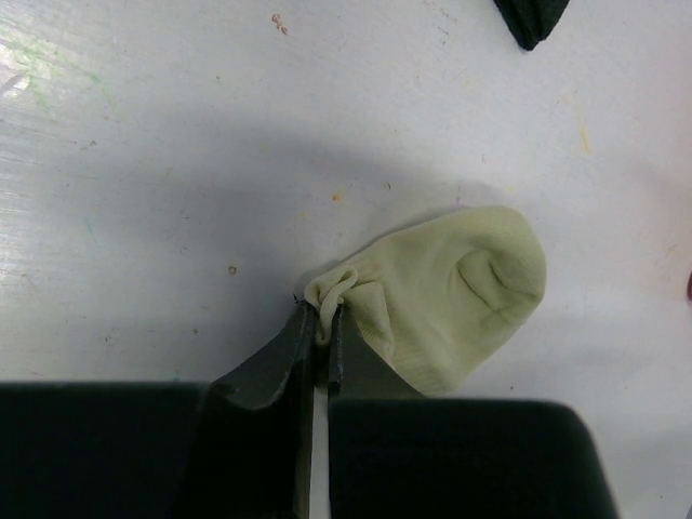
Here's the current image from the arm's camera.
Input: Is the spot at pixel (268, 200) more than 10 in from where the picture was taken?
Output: Nope.
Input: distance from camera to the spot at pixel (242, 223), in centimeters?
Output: 13.4 cm.
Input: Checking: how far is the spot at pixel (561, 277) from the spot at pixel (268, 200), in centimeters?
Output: 17.4 cm.
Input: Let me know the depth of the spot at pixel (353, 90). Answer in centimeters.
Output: 14.1 cm.
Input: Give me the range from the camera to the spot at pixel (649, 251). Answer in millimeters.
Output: 273 mm.
